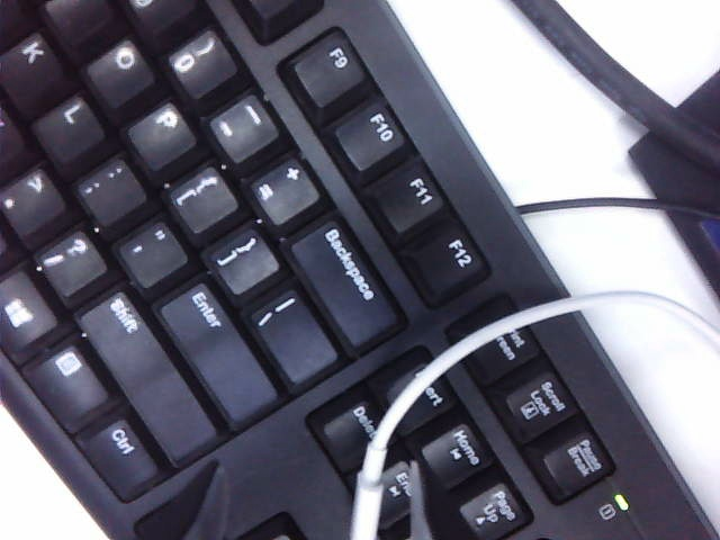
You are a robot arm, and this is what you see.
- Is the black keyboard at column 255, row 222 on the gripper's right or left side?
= left
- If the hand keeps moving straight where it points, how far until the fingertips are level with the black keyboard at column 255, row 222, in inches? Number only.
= 2.4
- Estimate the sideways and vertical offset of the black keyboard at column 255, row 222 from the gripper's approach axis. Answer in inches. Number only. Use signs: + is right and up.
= -0.9, 0.8
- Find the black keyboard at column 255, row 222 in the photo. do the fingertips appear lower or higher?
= lower
